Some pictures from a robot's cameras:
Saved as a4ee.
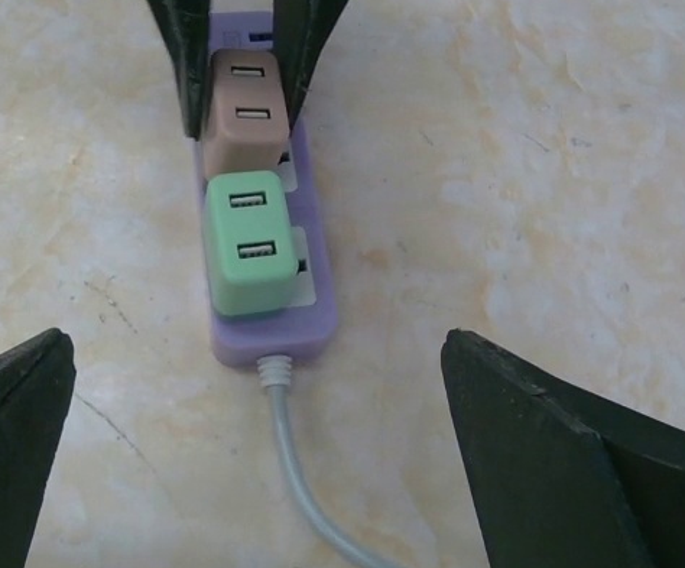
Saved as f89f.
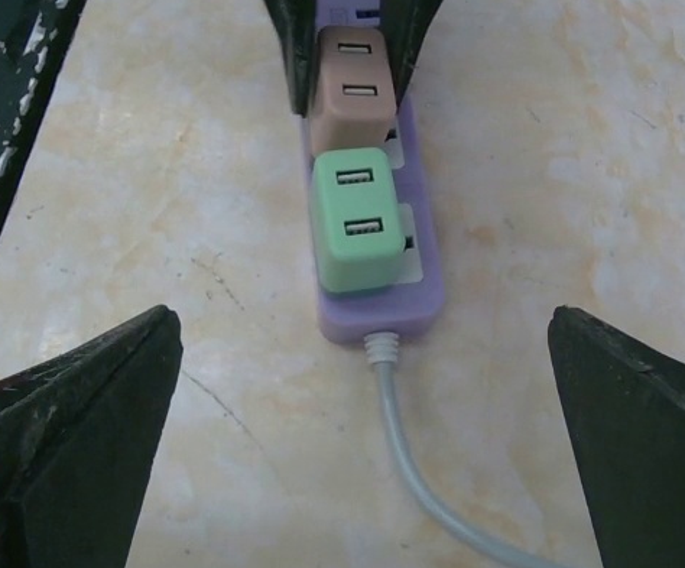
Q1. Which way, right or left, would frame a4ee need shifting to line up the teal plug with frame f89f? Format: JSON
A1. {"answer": "right"}

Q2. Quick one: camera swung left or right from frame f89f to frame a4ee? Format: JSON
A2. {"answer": "right"}

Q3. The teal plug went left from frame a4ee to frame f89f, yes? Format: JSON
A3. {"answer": "no"}

